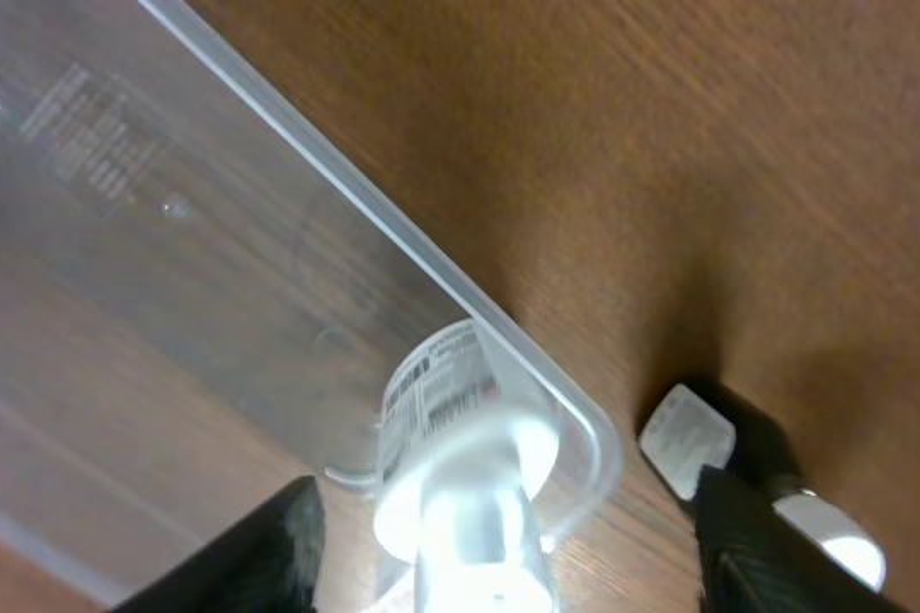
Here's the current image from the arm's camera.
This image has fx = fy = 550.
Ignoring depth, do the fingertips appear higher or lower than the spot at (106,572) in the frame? Higher
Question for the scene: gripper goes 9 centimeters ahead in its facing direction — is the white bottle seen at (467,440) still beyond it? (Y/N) N
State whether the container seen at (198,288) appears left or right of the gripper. Left
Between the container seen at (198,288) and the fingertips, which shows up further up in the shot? The container seen at (198,288)
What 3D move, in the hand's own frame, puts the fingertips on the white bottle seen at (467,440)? Left by 0.5 centimeters, down by 2.0 centimeters, forward by 4.4 centimeters
